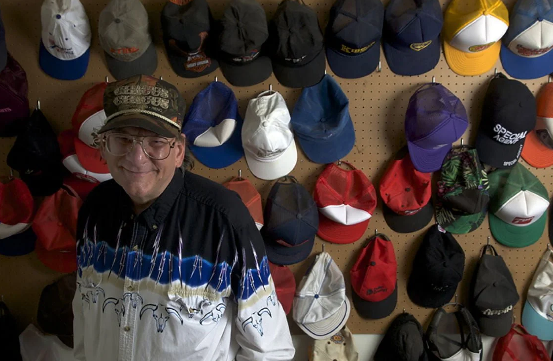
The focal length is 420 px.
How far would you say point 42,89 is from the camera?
1.81 m

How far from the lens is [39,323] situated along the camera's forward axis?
195 centimetres

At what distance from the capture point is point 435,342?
6.35ft

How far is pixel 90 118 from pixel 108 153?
2.83 ft

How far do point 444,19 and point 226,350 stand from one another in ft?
5.08

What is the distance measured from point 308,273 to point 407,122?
793 millimetres

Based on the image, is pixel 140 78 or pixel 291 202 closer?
pixel 140 78

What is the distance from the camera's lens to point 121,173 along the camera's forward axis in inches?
35.5

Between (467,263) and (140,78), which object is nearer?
(140,78)

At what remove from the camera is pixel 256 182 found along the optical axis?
6.08 ft

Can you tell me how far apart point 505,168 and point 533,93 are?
0.35m

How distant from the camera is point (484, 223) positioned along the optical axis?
1.91m

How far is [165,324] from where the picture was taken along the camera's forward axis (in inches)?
37.4

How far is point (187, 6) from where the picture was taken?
164cm

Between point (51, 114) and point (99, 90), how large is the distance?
0.95 ft

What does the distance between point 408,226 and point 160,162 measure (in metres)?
1.32

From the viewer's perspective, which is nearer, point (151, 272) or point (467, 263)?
point (151, 272)

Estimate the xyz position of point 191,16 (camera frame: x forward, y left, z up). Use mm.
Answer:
(1606, 325, 626)

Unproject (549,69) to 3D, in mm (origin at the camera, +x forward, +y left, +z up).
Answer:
(1796, -1171, 474)

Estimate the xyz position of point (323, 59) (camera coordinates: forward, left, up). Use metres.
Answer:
(1.76, -0.20, 0.51)

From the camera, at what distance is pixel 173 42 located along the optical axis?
1649mm
